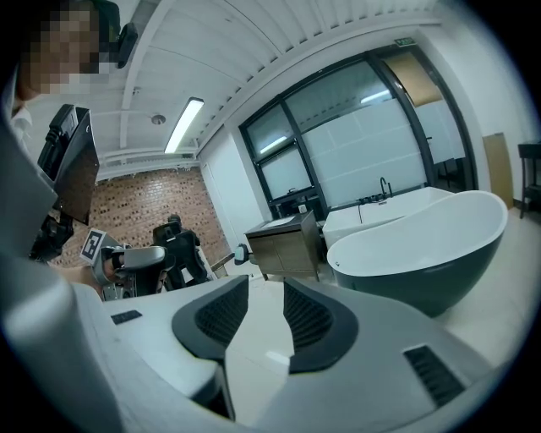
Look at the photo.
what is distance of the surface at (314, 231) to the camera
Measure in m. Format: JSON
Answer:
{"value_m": 1.38}
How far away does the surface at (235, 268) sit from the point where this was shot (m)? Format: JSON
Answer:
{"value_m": 2.40}
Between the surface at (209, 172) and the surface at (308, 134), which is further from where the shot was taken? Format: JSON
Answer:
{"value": "surface at (209, 172)"}
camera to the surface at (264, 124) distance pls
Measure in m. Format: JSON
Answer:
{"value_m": 2.01}
